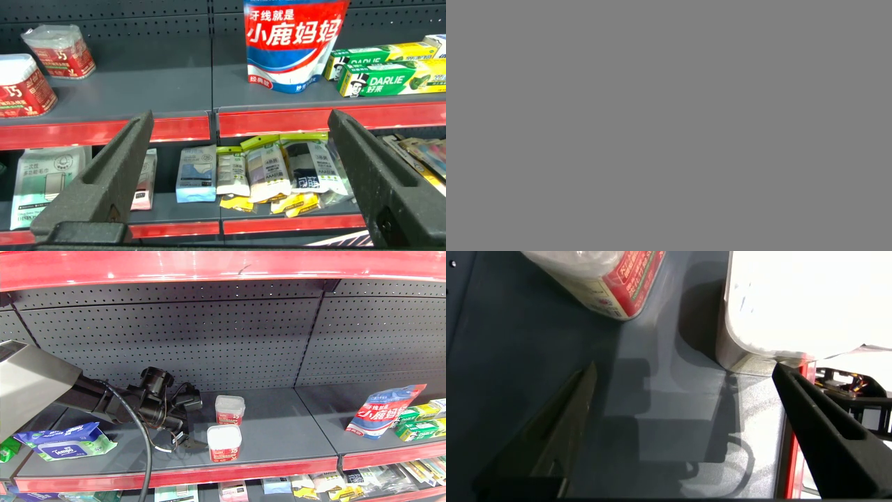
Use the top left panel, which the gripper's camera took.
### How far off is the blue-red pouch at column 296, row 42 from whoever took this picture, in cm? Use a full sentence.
The distance between the lens and the blue-red pouch at column 296, row 42 is 34.0 cm.

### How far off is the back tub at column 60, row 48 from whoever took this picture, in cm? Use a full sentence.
The distance between the lens and the back tub at column 60, row 48 is 40.9 cm.

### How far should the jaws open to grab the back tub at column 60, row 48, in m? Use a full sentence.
Width-wise, the back tub at column 60, row 48 comes in at 0.091 m.

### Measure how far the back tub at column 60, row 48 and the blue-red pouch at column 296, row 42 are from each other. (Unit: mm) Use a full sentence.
The vector from the back tub at column 60, row 48 to the blue-red pouch at column 296, row 42 has a length of 397 mm.

